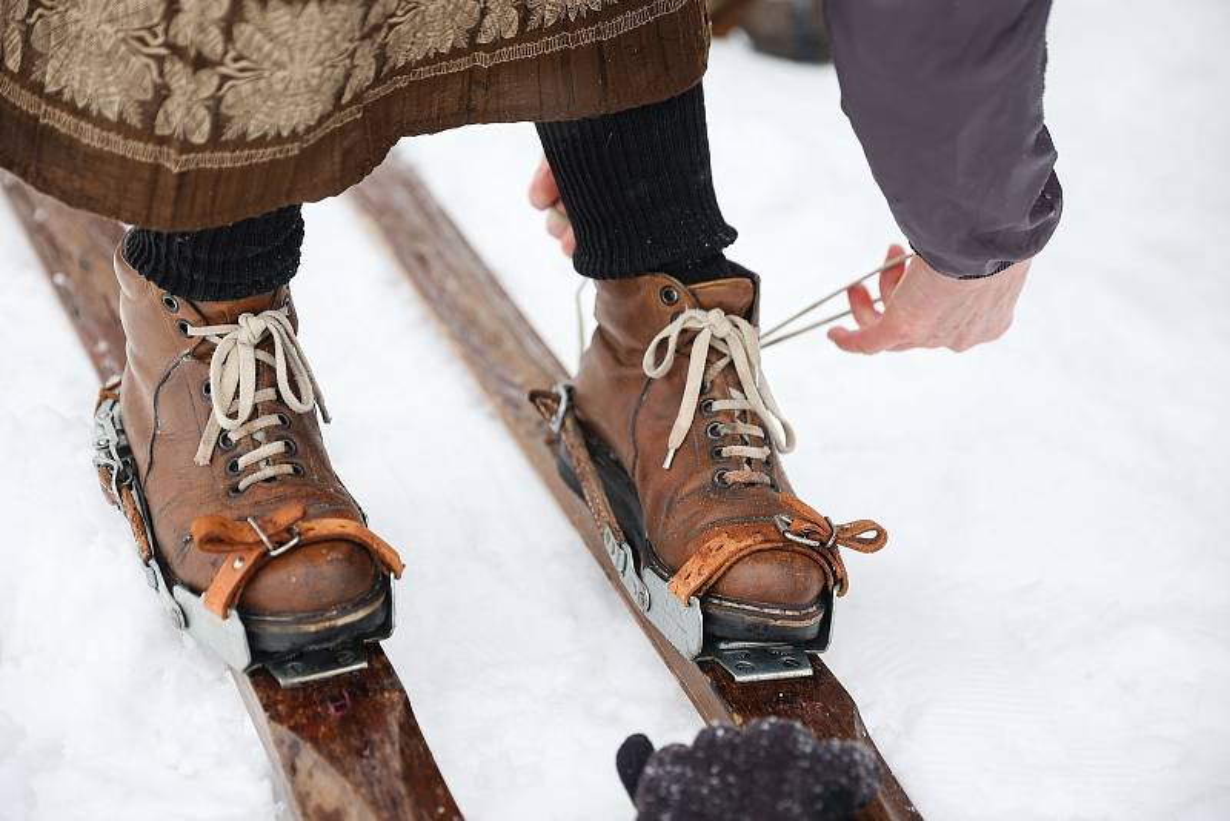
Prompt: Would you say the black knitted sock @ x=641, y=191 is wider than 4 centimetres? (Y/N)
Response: Y

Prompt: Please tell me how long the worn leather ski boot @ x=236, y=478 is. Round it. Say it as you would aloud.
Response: twenty-nine centimetres

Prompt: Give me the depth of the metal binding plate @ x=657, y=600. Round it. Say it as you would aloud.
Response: one hundred twenty-three centimetres

